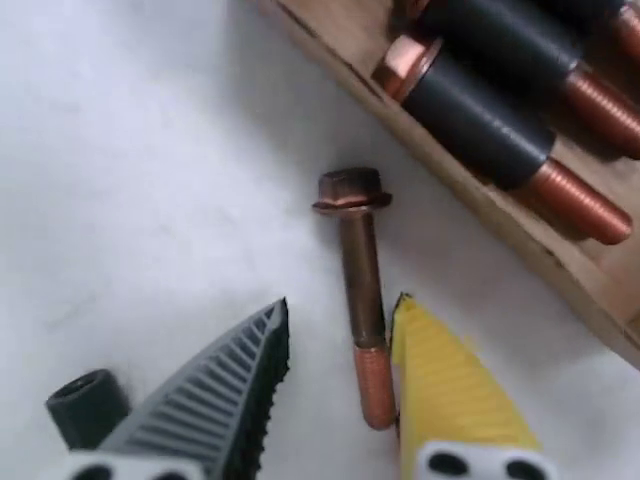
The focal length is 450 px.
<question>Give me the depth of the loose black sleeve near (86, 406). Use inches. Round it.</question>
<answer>about 5 inches</answer>
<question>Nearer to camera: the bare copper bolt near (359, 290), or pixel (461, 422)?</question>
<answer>pixel (461, 422)</answer>
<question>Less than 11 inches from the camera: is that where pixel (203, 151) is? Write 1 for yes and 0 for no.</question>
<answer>1</answer>
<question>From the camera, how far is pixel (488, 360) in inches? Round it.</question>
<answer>about 5 inches</answer>
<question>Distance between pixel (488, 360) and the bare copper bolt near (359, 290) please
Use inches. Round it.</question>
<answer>about 2 inches</answer>
